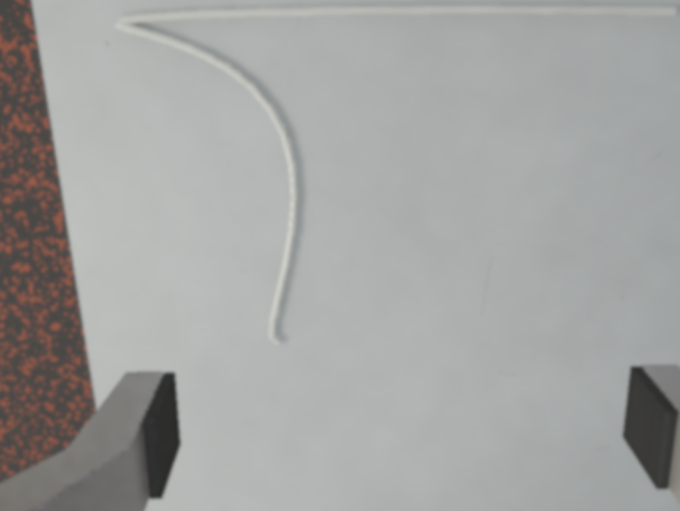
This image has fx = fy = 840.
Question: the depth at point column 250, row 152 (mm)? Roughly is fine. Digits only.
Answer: 349

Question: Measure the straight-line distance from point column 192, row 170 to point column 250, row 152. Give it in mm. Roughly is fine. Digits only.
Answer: 26

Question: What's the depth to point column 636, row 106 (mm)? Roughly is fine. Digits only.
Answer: 341

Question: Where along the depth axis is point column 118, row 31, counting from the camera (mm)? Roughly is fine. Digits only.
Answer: 338

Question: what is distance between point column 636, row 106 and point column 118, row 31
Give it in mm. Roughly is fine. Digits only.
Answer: 210

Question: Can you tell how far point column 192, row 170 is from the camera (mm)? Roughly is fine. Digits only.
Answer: 351

